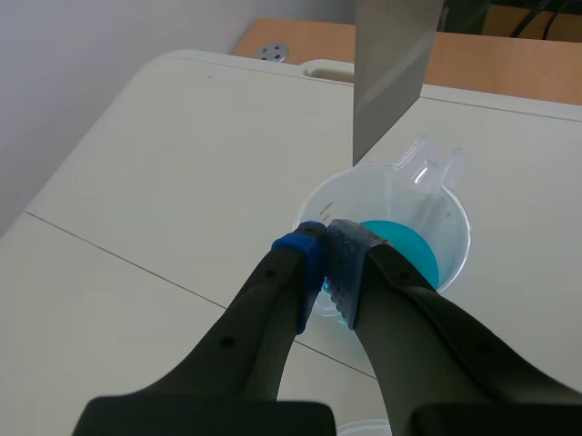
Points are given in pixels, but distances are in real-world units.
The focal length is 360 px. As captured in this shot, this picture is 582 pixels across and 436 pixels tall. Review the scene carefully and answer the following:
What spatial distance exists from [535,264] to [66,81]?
0.622 metres

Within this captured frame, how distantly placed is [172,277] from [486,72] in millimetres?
626

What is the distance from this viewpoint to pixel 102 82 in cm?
56.8

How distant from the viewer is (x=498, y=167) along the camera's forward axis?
0.289m

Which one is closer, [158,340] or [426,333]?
[426,333]

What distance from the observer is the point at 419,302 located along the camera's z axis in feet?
0.257

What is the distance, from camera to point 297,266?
0.097 m

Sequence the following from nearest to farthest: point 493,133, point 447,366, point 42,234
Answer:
1. point 447,366
2. point 493,133
3. point 42,234

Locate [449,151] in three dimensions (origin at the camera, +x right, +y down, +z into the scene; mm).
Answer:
(134, -64, 307)

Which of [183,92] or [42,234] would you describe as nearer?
[42,234]

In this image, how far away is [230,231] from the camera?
1.049ft

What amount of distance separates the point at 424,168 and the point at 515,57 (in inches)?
22.22

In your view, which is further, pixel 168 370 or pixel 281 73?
pixel 281 73

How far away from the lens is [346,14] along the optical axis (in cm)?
130.9

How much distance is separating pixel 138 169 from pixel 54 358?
0.196 m

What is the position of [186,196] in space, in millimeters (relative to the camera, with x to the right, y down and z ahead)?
(-105, -28, 350)

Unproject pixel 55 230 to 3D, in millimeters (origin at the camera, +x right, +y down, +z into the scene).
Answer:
(-249, 5, 370)

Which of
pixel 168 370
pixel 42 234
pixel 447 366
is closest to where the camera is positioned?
pixel 447 366

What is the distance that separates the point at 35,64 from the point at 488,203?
580 mm

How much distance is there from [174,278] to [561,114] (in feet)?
1.177

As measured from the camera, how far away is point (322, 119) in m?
0.358

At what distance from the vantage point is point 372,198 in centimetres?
24.0

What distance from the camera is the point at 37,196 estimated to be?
0.402 metres
